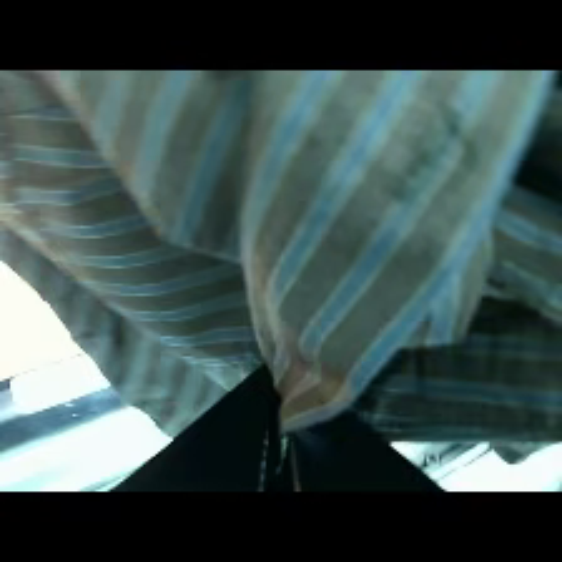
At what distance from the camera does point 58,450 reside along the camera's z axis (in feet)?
0.781

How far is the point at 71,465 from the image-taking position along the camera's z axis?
24.4 cm
